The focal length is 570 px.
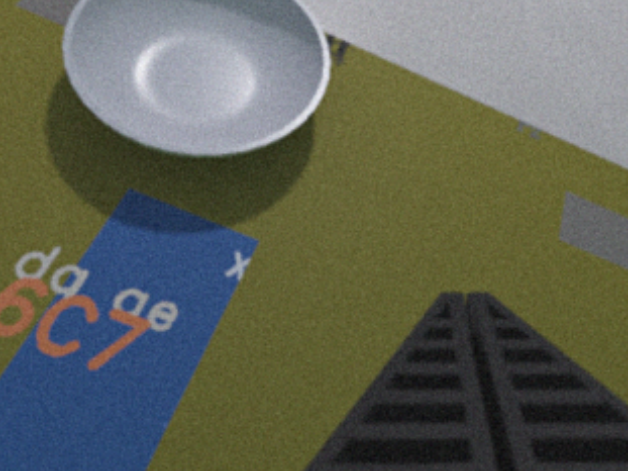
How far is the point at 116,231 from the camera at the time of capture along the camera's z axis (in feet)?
0.904

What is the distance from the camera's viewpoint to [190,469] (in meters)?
0.246

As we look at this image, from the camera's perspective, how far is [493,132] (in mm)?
330

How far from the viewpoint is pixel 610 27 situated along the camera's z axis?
15.24 inches

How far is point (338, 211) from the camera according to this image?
295 mm

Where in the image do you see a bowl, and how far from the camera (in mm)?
[196, 57], 311 mm

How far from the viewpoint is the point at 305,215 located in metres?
0.292

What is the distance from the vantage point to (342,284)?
0.282 metres

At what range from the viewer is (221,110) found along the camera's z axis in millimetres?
302
